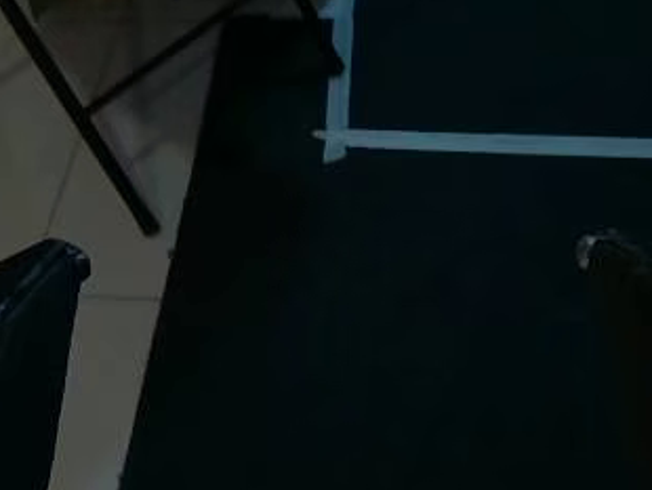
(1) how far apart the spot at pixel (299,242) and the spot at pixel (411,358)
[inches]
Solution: 8.1 inches
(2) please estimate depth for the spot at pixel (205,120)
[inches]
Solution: 47.8 inches
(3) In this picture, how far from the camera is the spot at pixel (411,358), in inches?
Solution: 38.1 inches
